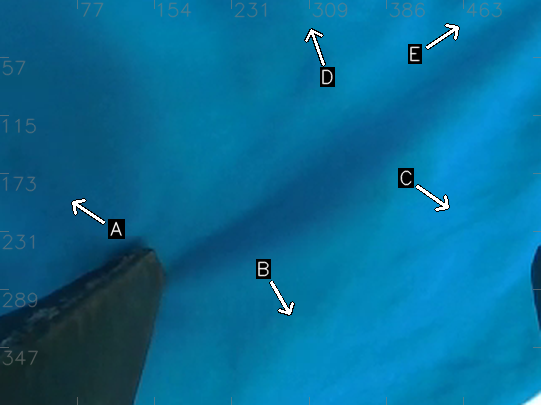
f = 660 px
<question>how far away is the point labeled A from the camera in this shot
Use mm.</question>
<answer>144 millimetres</answer>
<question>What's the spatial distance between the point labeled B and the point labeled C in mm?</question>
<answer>55 millimetres</answer>
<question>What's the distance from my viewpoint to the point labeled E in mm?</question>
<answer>172 millimetres</answer>
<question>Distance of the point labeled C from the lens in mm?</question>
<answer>186 millimetres</answer>
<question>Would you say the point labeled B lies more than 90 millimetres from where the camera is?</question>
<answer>yes</answer>
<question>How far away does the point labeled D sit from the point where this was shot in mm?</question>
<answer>156 millimetres</answer>
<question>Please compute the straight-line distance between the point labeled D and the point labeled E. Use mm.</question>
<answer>45 millimetres</answer>
